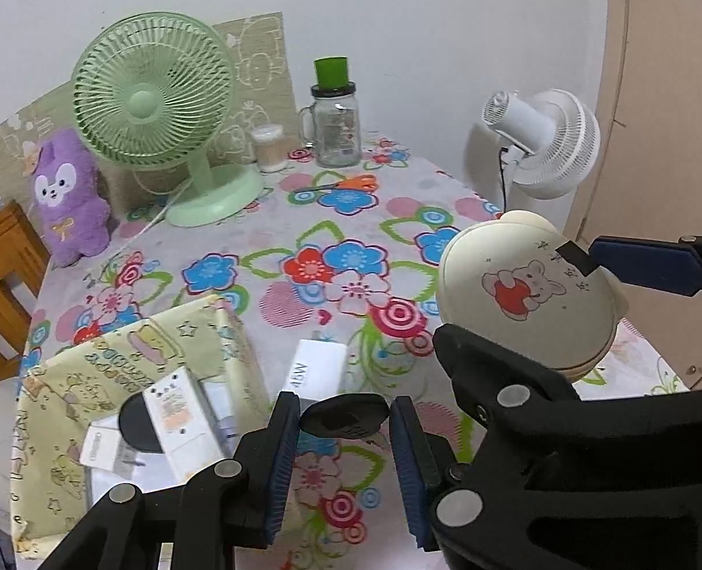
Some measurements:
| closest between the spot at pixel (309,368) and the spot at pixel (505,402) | the spot at pixel (505,402) |
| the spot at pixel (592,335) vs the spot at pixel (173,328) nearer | the spot at pixel (592,335) |
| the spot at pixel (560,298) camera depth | 11 cm |
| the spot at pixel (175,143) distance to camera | 37 cm |
